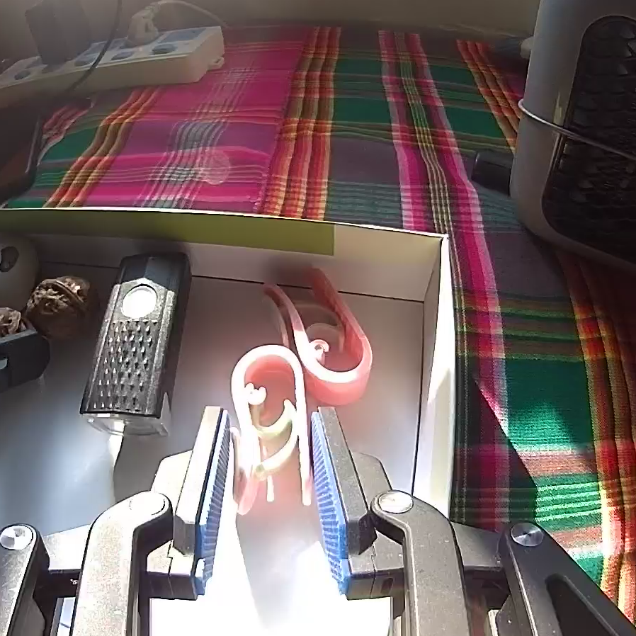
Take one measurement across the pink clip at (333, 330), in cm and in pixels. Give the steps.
Physical span ≈ 2.2 cm
Opposite edges: (294, 350), (356, 320)
Apparent span = √((356 - 294)² + (350 - 320)²) = 69 px
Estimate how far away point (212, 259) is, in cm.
16.4
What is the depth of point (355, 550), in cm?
6.8
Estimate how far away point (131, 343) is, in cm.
13.5
